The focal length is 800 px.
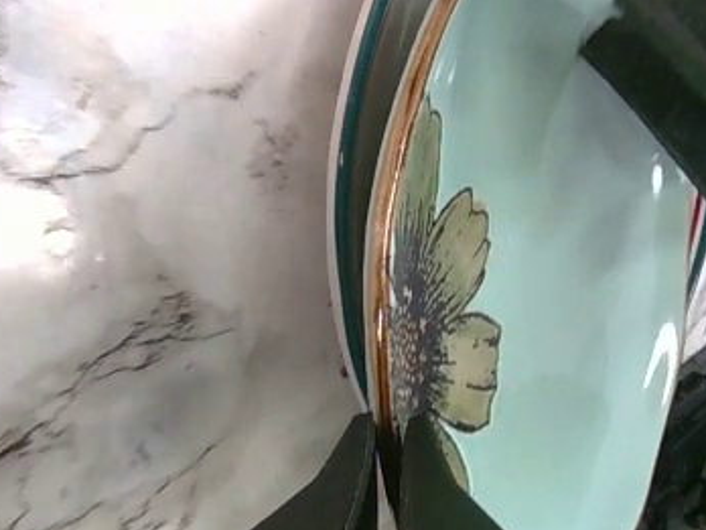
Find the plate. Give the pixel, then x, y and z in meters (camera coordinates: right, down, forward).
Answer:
(556, 242), at (0.063, -0.007, 0.242)

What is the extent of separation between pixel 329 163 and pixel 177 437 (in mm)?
73

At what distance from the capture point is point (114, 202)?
160 mm

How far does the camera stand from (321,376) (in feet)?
0.675

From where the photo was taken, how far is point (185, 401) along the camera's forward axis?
0.178 meters

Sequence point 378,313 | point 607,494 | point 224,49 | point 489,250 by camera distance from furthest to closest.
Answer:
point 607,494
point 489,250
point 224,49
point 378,313

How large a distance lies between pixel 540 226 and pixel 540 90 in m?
0.040

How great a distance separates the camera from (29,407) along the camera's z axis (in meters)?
0.154

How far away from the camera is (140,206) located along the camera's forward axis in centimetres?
16.4

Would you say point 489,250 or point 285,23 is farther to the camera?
point 489,250

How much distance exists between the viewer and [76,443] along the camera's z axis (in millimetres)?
162

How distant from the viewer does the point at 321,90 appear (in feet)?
0.626

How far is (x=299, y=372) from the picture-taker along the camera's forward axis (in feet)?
0.657

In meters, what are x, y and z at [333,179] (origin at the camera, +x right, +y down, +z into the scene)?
(-0.004, -0.018, 0.177)

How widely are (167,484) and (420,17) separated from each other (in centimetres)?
12.4

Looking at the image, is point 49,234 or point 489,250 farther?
point 489,250

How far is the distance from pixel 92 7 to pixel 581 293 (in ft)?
0.552

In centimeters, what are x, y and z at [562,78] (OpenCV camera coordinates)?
(6.1, -5.3, 22.8)
